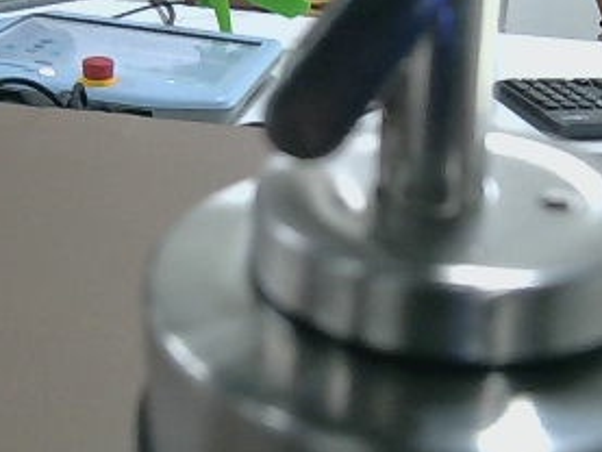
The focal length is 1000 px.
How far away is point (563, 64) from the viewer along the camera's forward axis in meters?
1.181

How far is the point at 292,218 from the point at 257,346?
0.080 feet

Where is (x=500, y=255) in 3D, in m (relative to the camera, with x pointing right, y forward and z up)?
(0.035, 0.178, -0.005)

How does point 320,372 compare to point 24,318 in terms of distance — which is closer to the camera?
point 320,372

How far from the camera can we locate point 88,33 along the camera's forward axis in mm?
1031

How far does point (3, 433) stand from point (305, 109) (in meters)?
0.228

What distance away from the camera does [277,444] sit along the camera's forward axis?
6.74 inches

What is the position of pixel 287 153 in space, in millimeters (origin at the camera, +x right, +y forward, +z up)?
(-2, 173, 13)

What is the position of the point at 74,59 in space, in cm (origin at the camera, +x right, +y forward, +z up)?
(-21.7, 96.0, 16.0)

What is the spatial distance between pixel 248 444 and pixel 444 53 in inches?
2.96

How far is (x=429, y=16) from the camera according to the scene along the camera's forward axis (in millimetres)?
162

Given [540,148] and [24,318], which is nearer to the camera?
[540,148]

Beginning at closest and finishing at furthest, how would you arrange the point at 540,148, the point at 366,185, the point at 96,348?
the point at 366,185
the point at 540,148
the point at 96,348

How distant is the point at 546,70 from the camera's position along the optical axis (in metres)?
1.146

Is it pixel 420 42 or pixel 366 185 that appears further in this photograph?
pixel 366 185

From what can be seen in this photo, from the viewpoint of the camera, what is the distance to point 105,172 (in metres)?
0.555

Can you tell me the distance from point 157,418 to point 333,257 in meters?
0.048

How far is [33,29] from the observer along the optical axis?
1.029 m

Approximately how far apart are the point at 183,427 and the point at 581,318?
7.4cm

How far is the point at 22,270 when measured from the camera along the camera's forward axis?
45.0cm

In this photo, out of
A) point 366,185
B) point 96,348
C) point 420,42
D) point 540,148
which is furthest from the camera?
point 96,348

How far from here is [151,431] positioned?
0.197 metres

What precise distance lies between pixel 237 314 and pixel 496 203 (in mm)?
54
